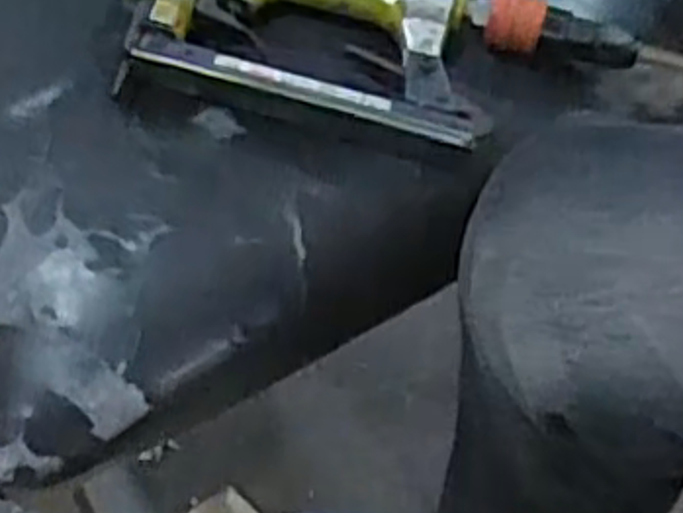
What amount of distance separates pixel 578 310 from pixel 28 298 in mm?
246

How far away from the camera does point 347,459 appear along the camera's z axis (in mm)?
943

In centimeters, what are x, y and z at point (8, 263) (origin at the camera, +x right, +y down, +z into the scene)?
(-15.6, 0.3, 51.4)

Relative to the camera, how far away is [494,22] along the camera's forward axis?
546mm

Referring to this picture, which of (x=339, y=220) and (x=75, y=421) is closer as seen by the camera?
(x=75, y=421)

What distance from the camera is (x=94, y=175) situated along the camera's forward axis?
1.735 feet

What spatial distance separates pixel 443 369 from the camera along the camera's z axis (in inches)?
38.24

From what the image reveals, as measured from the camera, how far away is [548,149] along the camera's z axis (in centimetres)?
47.7

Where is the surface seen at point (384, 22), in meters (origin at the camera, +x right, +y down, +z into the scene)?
(0.022, -0.118, 0.553)

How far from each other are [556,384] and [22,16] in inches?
12.99

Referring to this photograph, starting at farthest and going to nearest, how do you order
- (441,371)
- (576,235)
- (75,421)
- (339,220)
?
(441,371) > (339,220) > (75,421) > (576,235)

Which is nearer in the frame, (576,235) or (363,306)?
(576,235)

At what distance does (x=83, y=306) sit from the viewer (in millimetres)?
508

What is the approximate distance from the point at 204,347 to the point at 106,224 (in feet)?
0.243

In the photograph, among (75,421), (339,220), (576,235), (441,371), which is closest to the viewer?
(576,235)

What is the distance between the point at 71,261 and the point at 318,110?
0.452 feet

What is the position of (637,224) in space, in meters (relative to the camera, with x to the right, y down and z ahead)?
(0.113, -0.013, 0.429)

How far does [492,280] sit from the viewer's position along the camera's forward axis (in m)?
0.471

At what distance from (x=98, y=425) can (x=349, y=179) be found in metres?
0.166

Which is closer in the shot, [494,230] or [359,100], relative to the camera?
[494,230]

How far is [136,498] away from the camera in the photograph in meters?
0.915

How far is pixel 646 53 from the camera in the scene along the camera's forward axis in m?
0.545

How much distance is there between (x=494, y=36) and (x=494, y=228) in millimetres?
126
